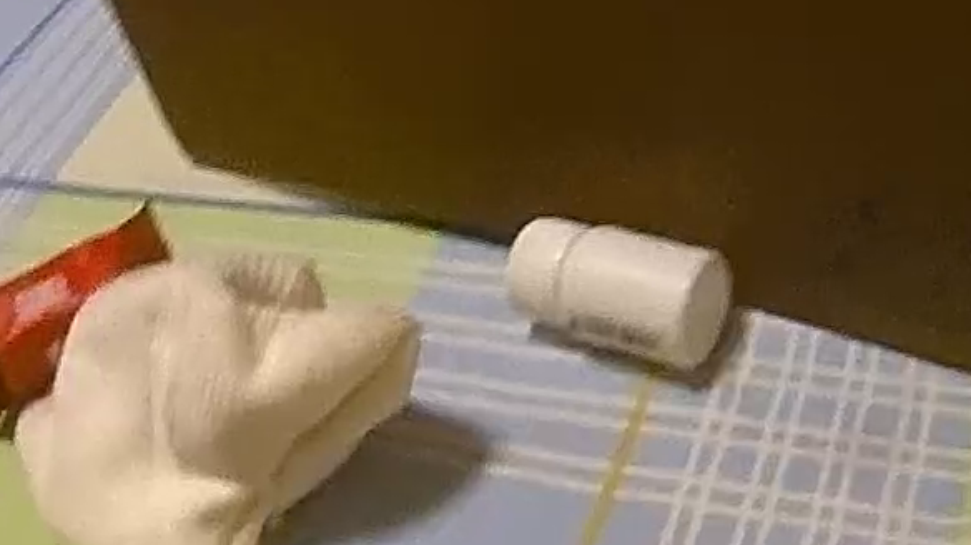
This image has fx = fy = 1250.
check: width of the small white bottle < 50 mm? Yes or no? Yes.
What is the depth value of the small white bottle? Approximately 275 mm.
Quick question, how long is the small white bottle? Approximately 52 mm.
